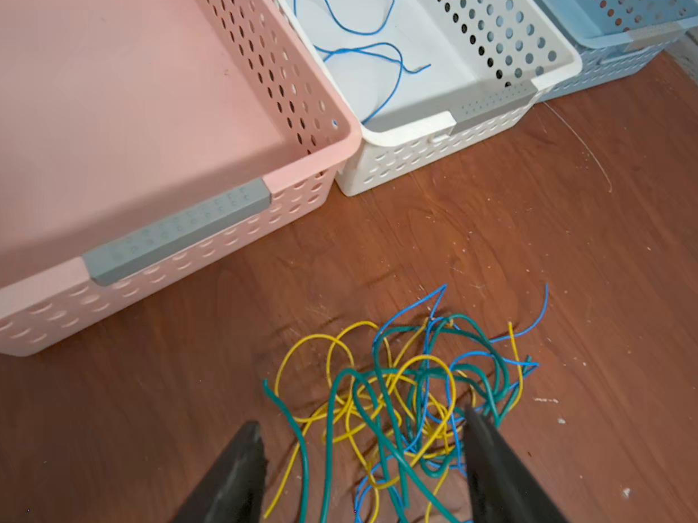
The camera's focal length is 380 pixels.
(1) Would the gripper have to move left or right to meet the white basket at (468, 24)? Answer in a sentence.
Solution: Relative to my fingers, the white basket at (468, 24) is on my right.
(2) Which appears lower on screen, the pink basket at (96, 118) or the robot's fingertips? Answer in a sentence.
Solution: In the photo, the robot's fingertips appear lower than the pink basket at (96, 118).
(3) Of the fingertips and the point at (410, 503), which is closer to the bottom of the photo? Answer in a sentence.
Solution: The point at (410, 503) is closer to the bottom edge than the fingertips.
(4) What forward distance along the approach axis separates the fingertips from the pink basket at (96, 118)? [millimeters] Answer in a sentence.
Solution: In the gripper's forward direction, the gap from the tips to the pink basket at (96, 118) measures 205 mm.
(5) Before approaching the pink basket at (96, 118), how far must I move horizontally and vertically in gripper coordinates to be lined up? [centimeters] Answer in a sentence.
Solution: To line the gripper up with the pink basket at (96, 118) in its own frame, it should move 19.2 cm left and 2.3 cm up.
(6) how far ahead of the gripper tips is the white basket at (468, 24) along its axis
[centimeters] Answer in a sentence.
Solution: The axial distance from the jaws to the white basket at (468, 24) is 34.8 cm.
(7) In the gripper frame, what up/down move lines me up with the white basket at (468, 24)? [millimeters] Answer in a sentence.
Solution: The TCP, moving up or down in gripper coordinates to center on the white basket at (468, 24), needs to go 74 mm up.
